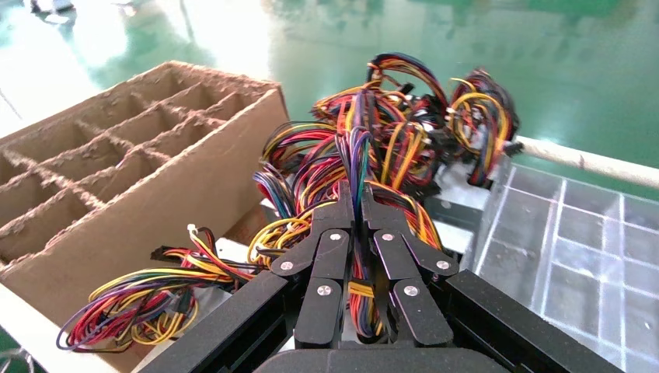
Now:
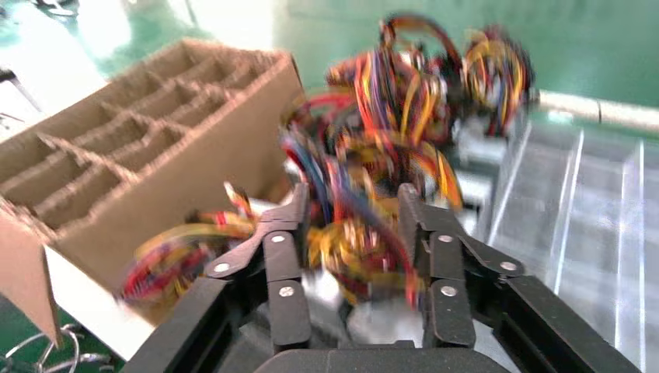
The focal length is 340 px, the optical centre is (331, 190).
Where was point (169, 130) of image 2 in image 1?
[146, 158]
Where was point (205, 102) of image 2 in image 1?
[187, 130]
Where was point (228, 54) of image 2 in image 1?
[215, 79]
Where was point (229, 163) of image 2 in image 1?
[204, 197]
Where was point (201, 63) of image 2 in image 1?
[187, 87]
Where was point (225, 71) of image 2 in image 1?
[211, 97]
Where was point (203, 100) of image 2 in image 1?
[186, 127]
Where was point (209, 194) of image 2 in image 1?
[181, 226]
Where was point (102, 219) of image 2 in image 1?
[58, 251]
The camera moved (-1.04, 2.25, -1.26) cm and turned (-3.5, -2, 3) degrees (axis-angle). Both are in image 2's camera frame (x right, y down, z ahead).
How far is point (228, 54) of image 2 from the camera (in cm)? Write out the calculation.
Same point in image 1: (215, 79)
Lens distortion: small
With the camera's turn undone = (215, 79) rotated by (3.5, 2, -3) degrees = (220, 63)
Disparity in y = 63 - 54 = 9 px, too small to triangulate
Estimated depth ≈ 58.8 cm
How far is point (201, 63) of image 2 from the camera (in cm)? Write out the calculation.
Same point in image 1: (187, 87)
Lens distortion: small
With the camera's turn undone = (187, 87) rotated by (3.5, 2, -3) degrees = (192, 73)
Disparity in y = 73 - 63 = 10 px
Pixels from centre = 73 - 190 = -117 px
Depth = (focal length × move down - pixels from centre × move ahead) / disparity = (340 × 2.25 - (-117) × (-1.26)) / 10 = (765 - 147.42) / 10 = 617.58 / 10 = 61.8 cm
